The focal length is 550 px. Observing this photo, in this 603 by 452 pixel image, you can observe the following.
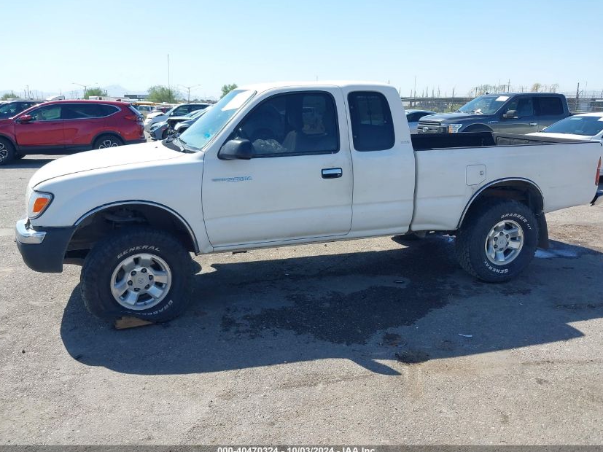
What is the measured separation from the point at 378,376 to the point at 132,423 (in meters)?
1.74

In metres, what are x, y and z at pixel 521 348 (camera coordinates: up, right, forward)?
(-1.00, 1.80, 4.51)

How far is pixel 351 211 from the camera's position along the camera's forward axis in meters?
5.31

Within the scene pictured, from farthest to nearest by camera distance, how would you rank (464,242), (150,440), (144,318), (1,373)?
(464,242) > (144,318) > (1,373) > (150,440)

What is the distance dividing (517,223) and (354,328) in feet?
7.76

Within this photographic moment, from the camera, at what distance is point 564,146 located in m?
6.02

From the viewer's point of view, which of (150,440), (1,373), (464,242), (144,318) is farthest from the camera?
(464,242)

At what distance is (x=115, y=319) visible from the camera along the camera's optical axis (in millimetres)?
4793

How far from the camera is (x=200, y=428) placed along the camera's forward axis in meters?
3.46

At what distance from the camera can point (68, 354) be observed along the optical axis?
14.4 feet

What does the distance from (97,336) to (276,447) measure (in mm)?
2183

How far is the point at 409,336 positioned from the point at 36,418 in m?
2.89

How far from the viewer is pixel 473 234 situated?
581 centimetres

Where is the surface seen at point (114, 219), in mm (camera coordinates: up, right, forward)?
(55, -1645, 4873)

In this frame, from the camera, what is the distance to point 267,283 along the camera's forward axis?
5.94 metres

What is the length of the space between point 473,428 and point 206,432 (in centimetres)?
166

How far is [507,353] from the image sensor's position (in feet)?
14.6

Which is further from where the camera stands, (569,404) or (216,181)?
(216,181)

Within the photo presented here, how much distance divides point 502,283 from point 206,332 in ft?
10.6

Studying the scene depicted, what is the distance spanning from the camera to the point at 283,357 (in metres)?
4.33

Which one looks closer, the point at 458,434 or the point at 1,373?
the point at 458,434

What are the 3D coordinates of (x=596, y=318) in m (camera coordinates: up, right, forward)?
(-0.86, 2.74, 5.13)
